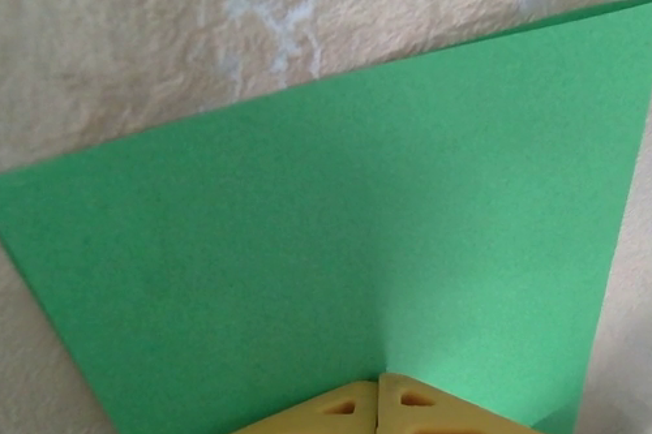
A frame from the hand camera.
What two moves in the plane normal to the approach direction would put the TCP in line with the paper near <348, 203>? left: 0.4 cm and up: 4.2 cm
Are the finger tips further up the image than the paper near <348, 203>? no
